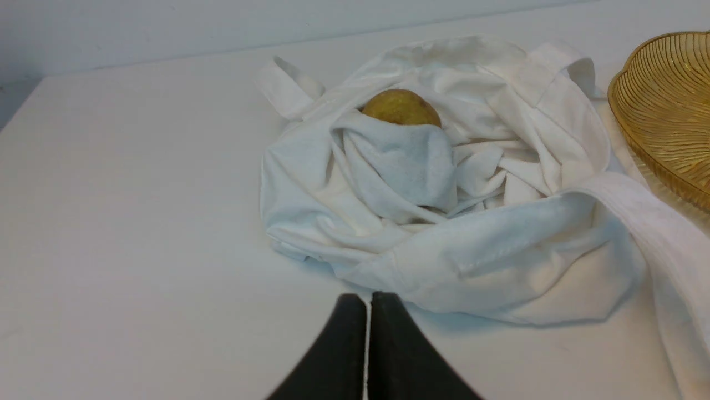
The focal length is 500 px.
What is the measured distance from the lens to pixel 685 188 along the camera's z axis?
282mm

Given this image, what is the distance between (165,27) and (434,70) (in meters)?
0.35

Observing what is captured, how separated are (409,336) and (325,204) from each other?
18.7cm

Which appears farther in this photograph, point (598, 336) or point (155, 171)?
point (155, 171)

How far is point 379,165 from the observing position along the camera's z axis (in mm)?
254

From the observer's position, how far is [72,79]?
1.746 ft

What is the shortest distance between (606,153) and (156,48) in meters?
0.47

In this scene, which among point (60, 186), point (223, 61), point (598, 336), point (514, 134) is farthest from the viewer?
point (223, 61)

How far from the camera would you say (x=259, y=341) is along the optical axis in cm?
27.4

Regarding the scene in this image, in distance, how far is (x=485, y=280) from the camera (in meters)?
0.23

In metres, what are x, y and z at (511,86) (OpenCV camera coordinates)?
(0.092, -0.071, 0.298)

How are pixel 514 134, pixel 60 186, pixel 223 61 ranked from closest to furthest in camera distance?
pixel 514 134 → pixel 60 186 → pixel 223 61

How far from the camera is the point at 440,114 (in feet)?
1.00

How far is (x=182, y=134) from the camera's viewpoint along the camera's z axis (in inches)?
17.11

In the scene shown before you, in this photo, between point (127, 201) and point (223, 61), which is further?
point (223, 61)

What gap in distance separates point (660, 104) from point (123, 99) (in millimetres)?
466

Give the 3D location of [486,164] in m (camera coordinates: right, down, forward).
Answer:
(0.077, -0.025, 0.298)

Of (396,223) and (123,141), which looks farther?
(123,141)

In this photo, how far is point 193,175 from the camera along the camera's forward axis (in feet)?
1.28

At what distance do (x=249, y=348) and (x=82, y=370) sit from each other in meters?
0.09

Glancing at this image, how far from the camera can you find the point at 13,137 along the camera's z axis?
0.46 metres

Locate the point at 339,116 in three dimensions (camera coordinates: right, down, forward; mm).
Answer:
(-10, -50, 283)

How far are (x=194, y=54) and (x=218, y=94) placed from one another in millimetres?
100
